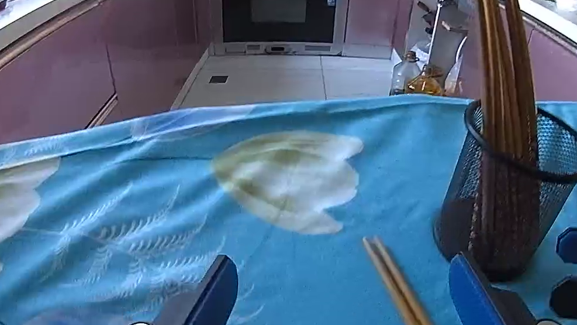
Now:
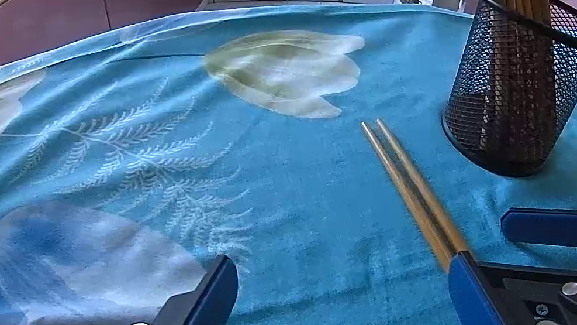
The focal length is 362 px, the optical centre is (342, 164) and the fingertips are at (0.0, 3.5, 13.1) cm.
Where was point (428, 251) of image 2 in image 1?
out of view
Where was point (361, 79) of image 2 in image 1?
[360, 189]
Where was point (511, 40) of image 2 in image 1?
[495, 180]
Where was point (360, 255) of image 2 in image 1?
out of view
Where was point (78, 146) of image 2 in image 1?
[101, 253]
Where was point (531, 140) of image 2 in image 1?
[514, 249]
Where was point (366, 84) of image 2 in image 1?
[364, 194]
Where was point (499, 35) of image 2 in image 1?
[487, 172]
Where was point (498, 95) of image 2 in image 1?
[485, 218]
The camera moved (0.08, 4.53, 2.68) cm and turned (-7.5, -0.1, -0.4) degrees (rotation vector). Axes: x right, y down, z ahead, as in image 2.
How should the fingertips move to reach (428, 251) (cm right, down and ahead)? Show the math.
Same point in image 1: out of view, so can't triangulate
Depth ≈ 16.6 cm
Right of the camera ≈ 4.1 cm
Down from the camera ≈ 4.1 cm
Offset = (right, down, depth) − fingertips = (4.1, 4.1, 16.6) − (0.0, 3.5, 13.1) = (4.1, 0.6, 3.5) cm
Between the fingers? no
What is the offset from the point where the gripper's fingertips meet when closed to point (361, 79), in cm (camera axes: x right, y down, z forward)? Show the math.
Same point in image 1: (360, 189)
Lens distortion: small
Corrected for the turn = (360, 189) rotated by (7.5, 0.1, 0.4) degrees = (361, 142)
Parallax in y = 142 − 79 = 63 px
Pixels from centre = 142 − 164 = -22 px
Depth = (focal length × move down − pixels from centre × move ahead) / parallax = (362 × 4.53 − (-22) × 2.68) / 63 = (1639.86 − (-58.96)) / 63 = 1698.82 / 63 = 27.0 cm
Right of the camera ≈ 1.5 cm
Down from the camera ≈ -6.5 cm
Offset = (right, down, depth) − fingertips = (1.5, -6.5, 27.0) − (0.0, 3.5, 13.1) = (1.5, -10.0, 13.9) cm
Between the fingers? no
